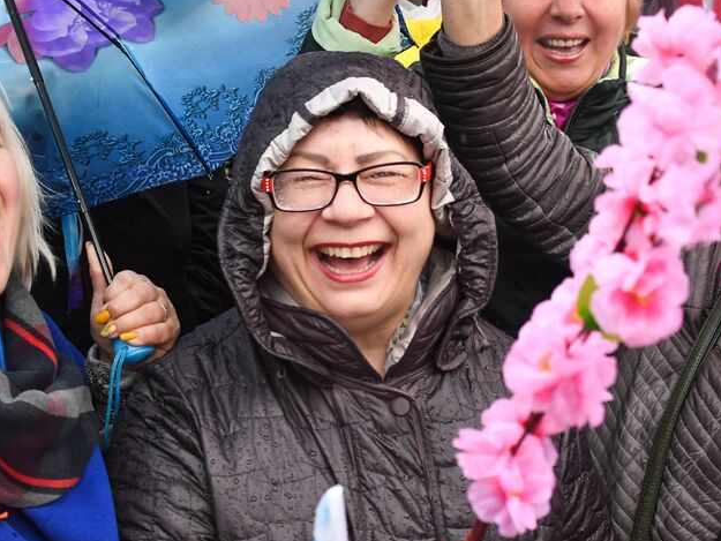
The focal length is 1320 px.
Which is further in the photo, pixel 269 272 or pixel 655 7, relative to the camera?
pixel 655 7

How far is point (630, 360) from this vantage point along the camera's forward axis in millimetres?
2393

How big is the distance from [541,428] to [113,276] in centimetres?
139

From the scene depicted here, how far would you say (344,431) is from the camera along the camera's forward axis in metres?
2.09

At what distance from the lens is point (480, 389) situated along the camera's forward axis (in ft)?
7.17

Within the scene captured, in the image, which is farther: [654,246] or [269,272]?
[269,272]

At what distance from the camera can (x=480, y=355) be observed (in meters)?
2.23

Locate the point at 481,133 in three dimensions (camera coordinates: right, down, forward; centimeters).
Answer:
(22, -24, 236)

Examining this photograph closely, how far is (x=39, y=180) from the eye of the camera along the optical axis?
2651mm

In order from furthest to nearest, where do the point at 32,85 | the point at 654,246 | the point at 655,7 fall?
the point at 655,7
the point at 32,85
the point at 654,246

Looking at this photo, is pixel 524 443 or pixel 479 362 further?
pixel 479 362

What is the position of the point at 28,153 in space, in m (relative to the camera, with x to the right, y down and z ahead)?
(-0.61, -0.21, 2.45)

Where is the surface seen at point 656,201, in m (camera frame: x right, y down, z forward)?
(0.25, -0.06, 1.11)

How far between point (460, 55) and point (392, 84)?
0.24m

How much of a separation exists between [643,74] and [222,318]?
48.2 inches

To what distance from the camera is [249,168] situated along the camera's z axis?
2.10 meters

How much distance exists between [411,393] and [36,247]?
69cm

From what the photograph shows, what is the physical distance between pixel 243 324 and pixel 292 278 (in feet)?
0.39

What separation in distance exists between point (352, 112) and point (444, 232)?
0.27 metres

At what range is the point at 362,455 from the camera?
2.08 meters

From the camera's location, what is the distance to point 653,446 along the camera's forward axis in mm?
2285

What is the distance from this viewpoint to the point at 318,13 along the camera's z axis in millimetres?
2639

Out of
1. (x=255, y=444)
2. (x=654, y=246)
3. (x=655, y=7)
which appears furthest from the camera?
(x=655, y=7)
